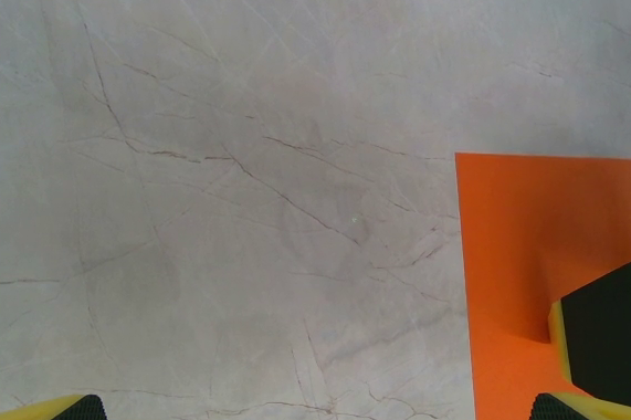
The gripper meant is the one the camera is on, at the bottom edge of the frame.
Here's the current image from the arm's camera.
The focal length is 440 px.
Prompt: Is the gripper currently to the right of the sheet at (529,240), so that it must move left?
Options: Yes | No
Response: No

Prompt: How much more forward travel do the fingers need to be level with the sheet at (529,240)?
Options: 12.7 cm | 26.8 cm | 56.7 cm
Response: 12.7 cm

